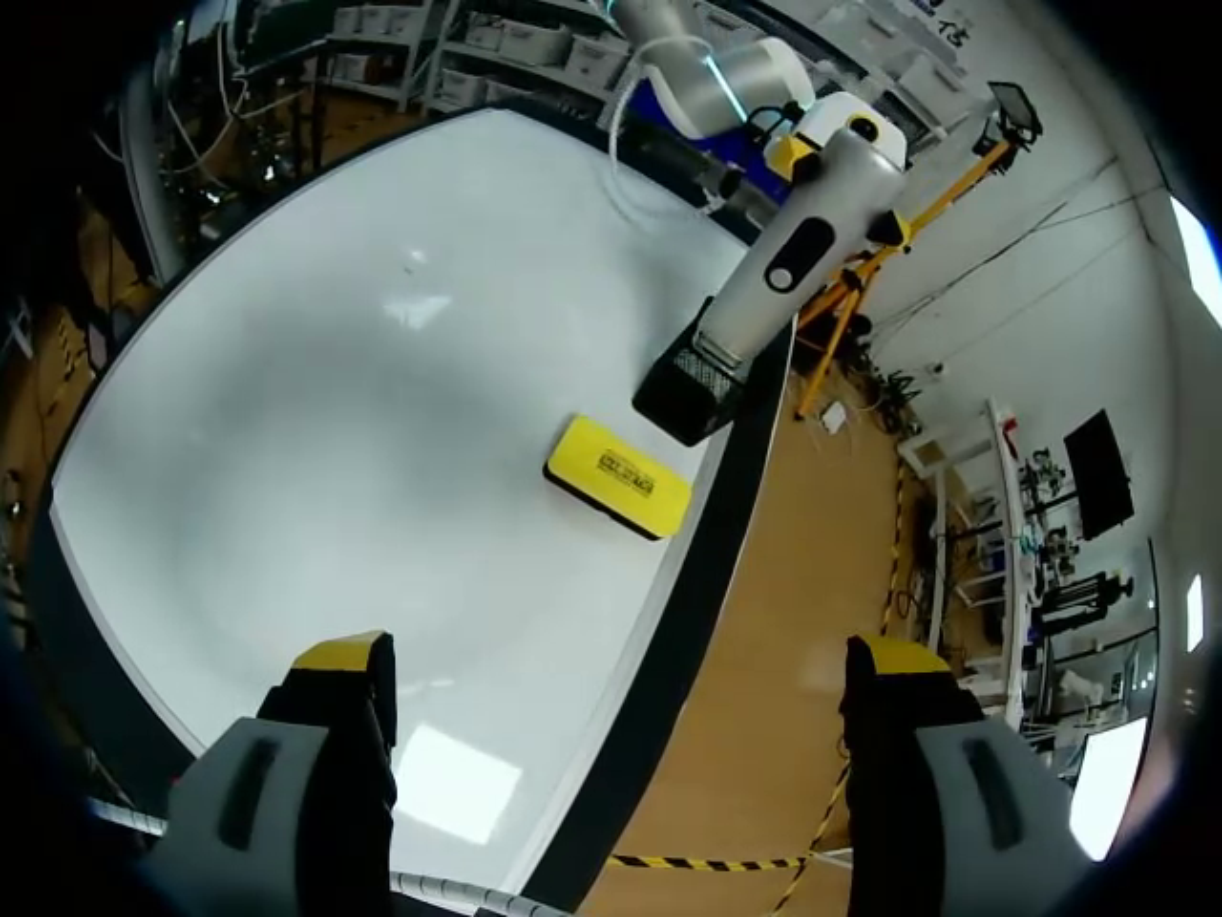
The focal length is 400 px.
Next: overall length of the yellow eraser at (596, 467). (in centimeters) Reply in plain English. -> Around 11 cm, longest side.
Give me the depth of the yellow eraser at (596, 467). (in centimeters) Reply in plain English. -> Depth: 29 cm.
